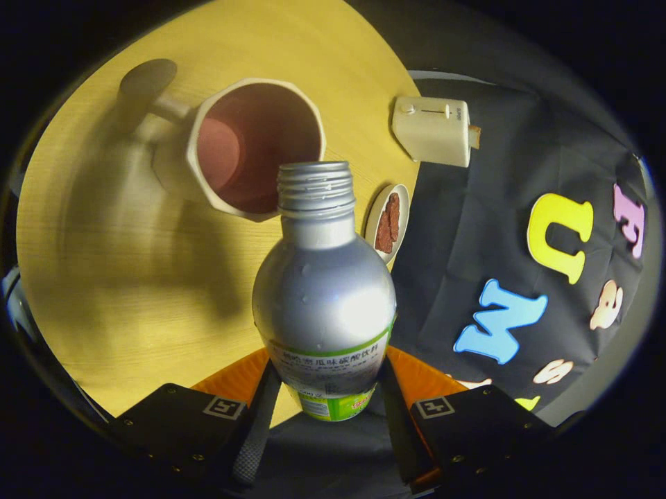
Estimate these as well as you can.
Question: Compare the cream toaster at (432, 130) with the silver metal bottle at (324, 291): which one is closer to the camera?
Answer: silver metal bottle

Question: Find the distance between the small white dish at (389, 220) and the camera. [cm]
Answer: 49.6

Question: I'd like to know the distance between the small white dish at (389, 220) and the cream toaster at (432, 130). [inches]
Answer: 9.7

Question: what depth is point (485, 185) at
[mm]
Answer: 591

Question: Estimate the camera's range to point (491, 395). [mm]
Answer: 58

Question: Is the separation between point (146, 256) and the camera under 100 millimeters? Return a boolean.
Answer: False

